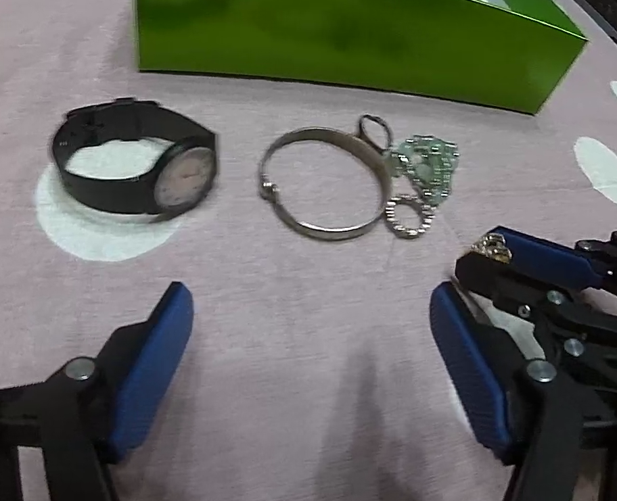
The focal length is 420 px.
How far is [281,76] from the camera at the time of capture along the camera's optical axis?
0.703ft

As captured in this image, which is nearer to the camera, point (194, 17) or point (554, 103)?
point (194, 17)

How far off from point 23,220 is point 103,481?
13.5 cm

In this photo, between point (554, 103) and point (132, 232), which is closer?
point (132, 232)

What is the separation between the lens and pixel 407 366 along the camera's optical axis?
156mm

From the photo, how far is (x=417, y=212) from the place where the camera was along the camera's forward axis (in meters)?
0.194

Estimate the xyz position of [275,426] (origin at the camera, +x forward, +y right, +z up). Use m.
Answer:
(0.136, -0.011, -0.062)

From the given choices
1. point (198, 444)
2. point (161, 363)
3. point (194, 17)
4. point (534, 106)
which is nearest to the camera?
point (161, 363)

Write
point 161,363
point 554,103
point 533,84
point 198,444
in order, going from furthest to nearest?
point 554,103, point 533,84, point 198,444, point 161,363

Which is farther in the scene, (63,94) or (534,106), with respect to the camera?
(534,106)

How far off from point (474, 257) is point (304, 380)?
8.6cm

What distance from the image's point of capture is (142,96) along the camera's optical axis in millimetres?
192

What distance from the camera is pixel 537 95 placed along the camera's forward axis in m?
0.243

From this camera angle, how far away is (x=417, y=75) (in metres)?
0.222

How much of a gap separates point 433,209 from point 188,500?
16.5cm

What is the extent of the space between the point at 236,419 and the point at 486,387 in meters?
0.087

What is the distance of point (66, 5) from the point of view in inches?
8.48

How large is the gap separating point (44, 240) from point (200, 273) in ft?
0.221

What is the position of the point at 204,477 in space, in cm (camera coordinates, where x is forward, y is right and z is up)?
(12.2, -3.4, -7.8)

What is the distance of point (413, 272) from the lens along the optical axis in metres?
0.178

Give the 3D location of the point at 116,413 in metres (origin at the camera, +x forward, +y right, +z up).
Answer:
(0.071, -0.037, -0.033)

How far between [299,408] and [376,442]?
0.102 ft

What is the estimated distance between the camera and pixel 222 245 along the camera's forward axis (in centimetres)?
16.4
